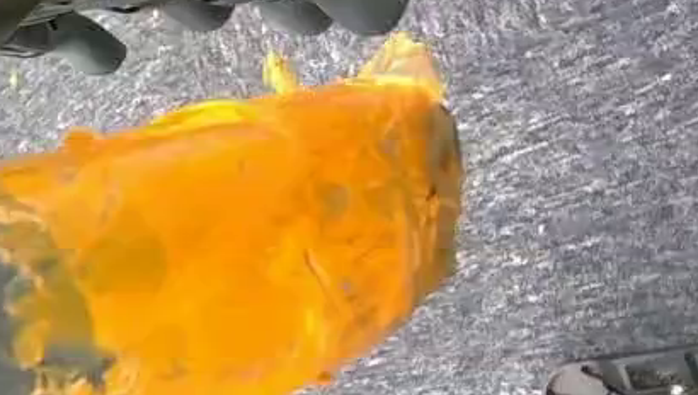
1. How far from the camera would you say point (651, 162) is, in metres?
0.529
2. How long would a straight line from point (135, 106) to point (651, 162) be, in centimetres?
49.7
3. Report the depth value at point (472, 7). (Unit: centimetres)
59.2
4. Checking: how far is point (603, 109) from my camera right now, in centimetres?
54.4
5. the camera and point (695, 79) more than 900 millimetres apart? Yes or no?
No
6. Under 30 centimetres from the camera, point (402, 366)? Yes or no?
No
